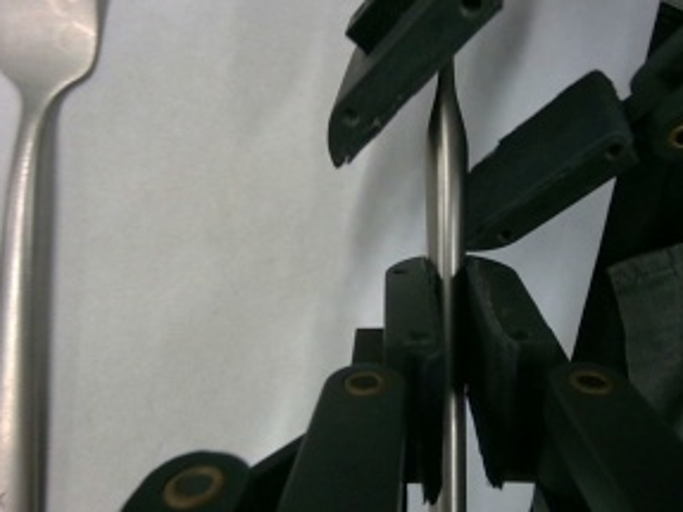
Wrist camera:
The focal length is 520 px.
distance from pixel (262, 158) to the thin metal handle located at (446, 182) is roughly 0.065 m
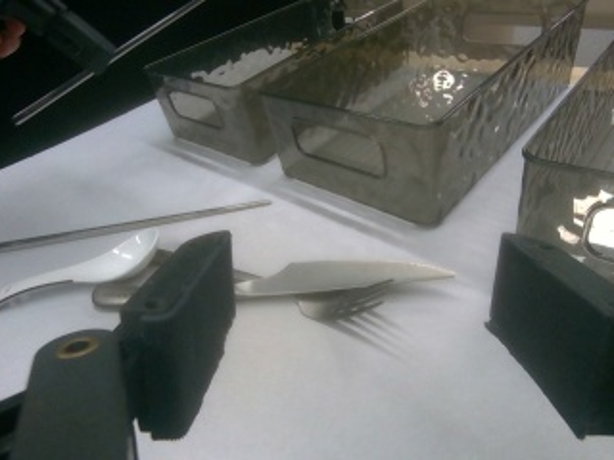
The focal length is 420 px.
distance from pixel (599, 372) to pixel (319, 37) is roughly 0.598 m
